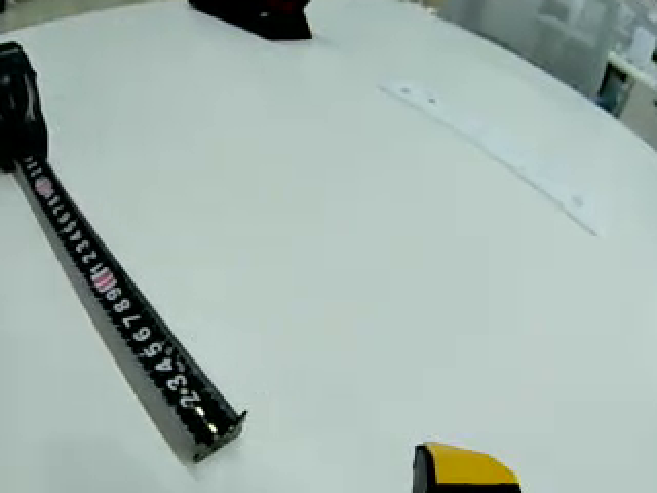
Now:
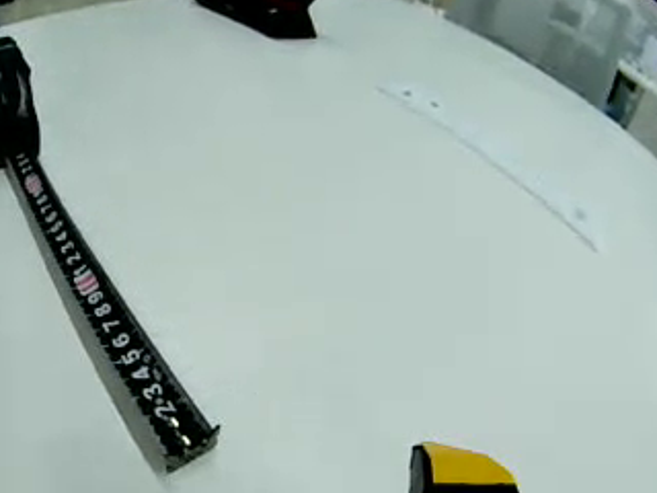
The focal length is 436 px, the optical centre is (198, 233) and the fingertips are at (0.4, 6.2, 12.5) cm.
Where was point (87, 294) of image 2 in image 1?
[105, 291]
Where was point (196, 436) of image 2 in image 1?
[222, 424]
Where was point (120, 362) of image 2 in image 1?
[142, 355]
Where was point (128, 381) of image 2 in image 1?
[151, 373]
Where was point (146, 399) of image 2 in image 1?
[171, 390]
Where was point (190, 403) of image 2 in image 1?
[215, 391]
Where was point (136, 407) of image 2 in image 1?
[161, 398]
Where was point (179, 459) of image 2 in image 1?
[207, 446]
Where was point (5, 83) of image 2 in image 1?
[13, 86]
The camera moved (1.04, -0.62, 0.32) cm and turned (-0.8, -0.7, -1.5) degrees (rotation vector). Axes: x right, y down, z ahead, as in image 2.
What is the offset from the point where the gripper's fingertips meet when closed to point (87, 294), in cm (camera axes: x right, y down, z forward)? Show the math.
Match in image 1: (105, 291)
Lens distortion: too large to triangulate
Depth ≈ 21.2 cm
Right of the camera ≈ -5.6 cm
Down from the camera ≈ 3.1 cm
From the fingertips = (right, down, depth) − fingertips = (-5.6, 3.1, 21.2) − (0.4, 6.2, 12.5) = (-6.0, -3.1, 8.7) cm
Between the fingers? no
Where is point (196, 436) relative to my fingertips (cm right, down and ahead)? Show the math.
Match in image 1: (222, 424)
Lens distortion: too large to triangulate
Depth ≈ 15.8 cm
Right of the camera ≈ -0.1 cm
Down from the camera ≈ 8.0 cm
From the fingertips = (right, down, depth) − fingertips = (-0.1, 8.0, 15.8) − (0.4, 6.2, 12.5) = (-0.5, 1.8, 3.3) cm
Between the fingers? no
